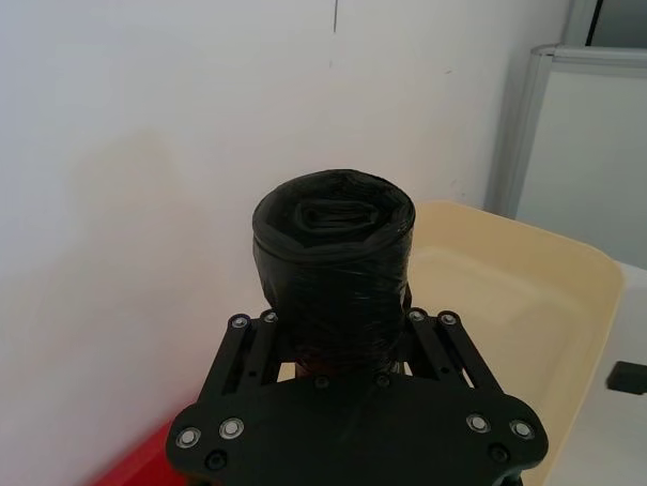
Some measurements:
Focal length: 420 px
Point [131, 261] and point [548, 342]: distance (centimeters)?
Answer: 43.3cm
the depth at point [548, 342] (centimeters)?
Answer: 46.4cm
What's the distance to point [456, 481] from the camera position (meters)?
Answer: 0.090m
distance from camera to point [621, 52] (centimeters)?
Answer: 64.7cm
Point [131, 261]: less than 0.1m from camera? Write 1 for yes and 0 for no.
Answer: 0
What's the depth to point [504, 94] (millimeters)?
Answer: 741mm
